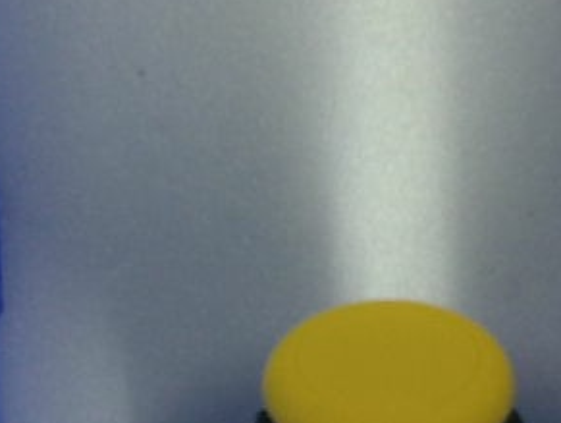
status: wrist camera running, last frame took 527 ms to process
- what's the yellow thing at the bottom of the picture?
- a rounded cap, maybe a button
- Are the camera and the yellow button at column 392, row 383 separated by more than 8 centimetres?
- yep
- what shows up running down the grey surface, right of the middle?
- a bright vertical streak
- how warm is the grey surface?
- can't tell from a photo
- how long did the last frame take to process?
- the last frame took 527 ms to process.
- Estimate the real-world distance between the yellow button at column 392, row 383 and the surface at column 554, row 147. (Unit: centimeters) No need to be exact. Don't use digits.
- six centimetres
